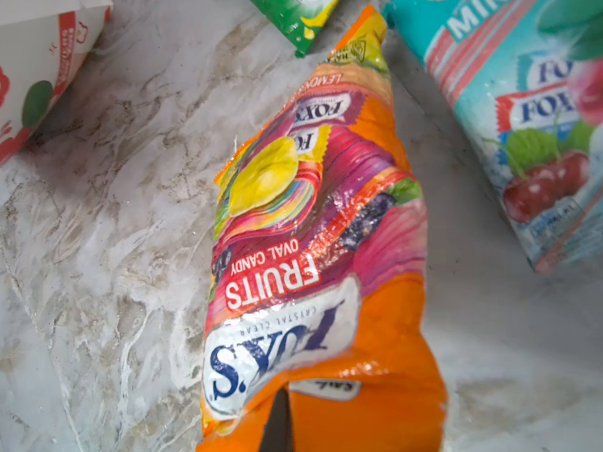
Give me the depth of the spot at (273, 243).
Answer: About 11.9 centimeters.
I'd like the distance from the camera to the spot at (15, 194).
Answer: Around 32.1 centimeters.
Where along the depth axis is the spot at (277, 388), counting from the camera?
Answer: 8.9 centimeters from the camera.
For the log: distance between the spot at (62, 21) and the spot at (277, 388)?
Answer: About 27.6 centimeters, straight-line.
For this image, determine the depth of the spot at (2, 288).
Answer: Looks like 31.6 centimeters.
